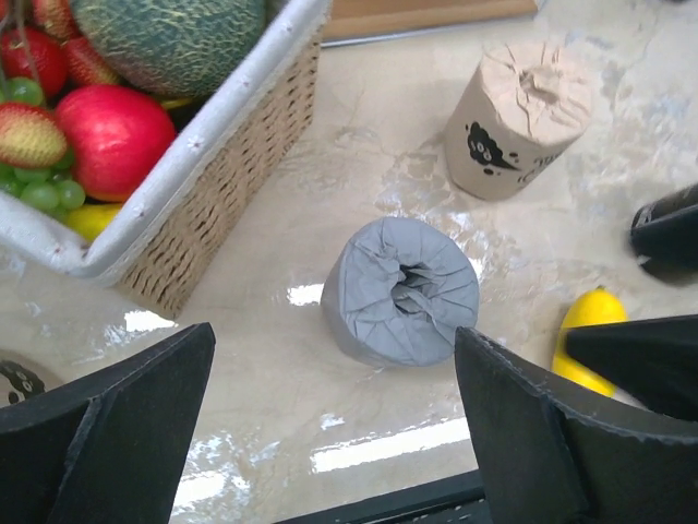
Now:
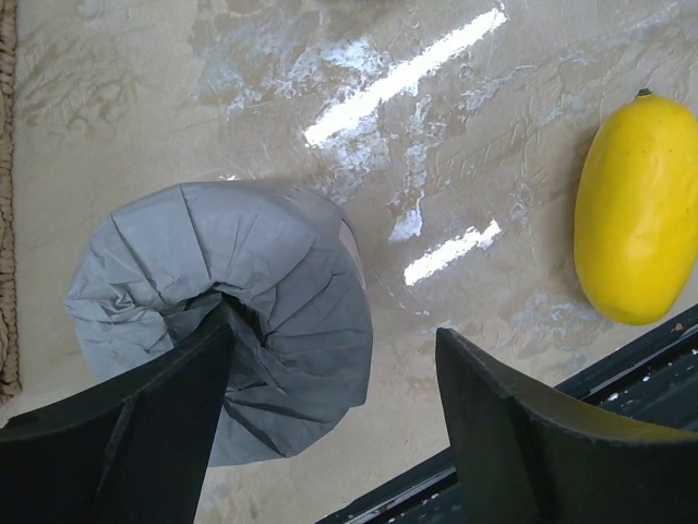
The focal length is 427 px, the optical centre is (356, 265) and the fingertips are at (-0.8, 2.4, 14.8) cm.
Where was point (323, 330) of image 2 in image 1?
[459, 303]
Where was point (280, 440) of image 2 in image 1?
[418, 352]
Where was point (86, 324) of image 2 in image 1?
[368, 252]
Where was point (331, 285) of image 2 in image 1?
[469, 285]
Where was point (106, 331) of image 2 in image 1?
[373, 258]
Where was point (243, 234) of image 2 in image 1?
[440, 249]
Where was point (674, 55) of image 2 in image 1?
[613, 284]
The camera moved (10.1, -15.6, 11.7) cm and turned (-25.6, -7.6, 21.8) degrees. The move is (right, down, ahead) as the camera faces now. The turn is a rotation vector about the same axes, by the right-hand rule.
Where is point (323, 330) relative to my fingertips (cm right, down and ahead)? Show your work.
Same point in image 1: (459, 303)
Lens distortion: small
Without the rotation = (459, 303) rotated by (25.6, 7.6, -21.8) degrees = (501, 47)
Parallax in y = 47 - 330 = -283 px
Pixels from centre = 47 - 265 = -218 px
Depth = (focal length · move down - pixels from centre · move ahead) / parallax = (427 · (-15.6) - (-218) · 11.7) / (-283) = (-6661.2 - (-2550.6)) / (-283) = -4110.6 / (-283) = 14.5 cm
Right of the camera = (x - centre x) · depth / focal length = (323 - 356) · 14.5 / 427 = -1.1 cm
Down from the camera = (y - centre y) · depth / focal length = (330 - 265) · 14.5 / 427 = 2.2 cm
Offset = (right, down, depth) - fingertips = (-1.1, 2.2, 14.5) - (-0.8, 2.4, 14.8) = (-0.3, -0.2, -0.3) cm
Would the fingertips close on that exact spot? yes
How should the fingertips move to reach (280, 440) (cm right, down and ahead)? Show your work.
Same point in image 1: (418, 352)
Lens distortion: small
Without the rotation = (418, 352) rotated by (25.6, 7.6, -21.8) degrees = (471, 119)
Parallax in y = 119 - 440 = -321 px
Pixels from centre = 119 - 265 = -146 px
Depth = (focal length · move down - pixels from centre · move ahead) / parallax = (427 · (-15.6) - (-146) · 11.7) / (-321) = (-6661.2 - (-1708.2)) / (-321) = -4953 / (-321) = 15.4 cm
Right of the camera = (x - centre x) · depth / focal length = (280 - 356) · 15.4 / 427 = -2.7 cm
Down from the camera = (y - centre y) · depth / focal length = (440 - 265) · 15.4 / 427 = 6.3 cm
Offset = (right, down, depth) - fingertips = (-2.7, 6.3, 15.4) - (-0.8, 2.4, 14.8) = (-1.9, 3.9, 0.6) cm
Would the fingertips close on that exact spot? no
